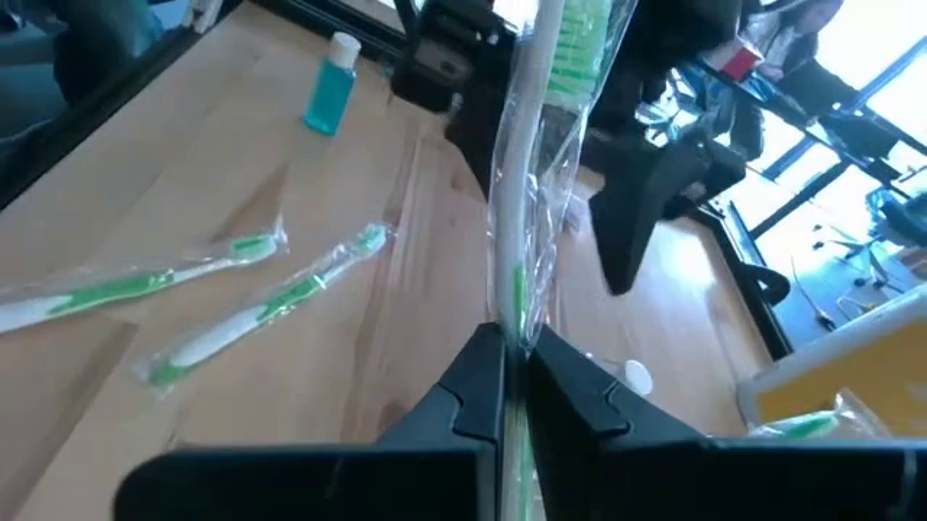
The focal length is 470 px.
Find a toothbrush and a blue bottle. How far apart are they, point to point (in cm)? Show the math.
Toothbrush: pixel (310, 281), depth ~ 33.2 cm
Blue bottle: pixel (326, 107), depth ~ 42.7 cm
Gap in the image plane ~ 15.5 cm
Depth gap = 42.7 - 33.2 = 9.5 cm
Total distance = sqrt(gap in the image plane**2 + depth gap**2) = sqrt(15.5**2 + 9.5**2) = 18.2 cm
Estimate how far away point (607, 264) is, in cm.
21.2
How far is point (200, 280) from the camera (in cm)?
29.5
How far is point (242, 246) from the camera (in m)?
0.316
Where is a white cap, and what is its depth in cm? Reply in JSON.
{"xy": [342, 45], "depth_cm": 39.0}
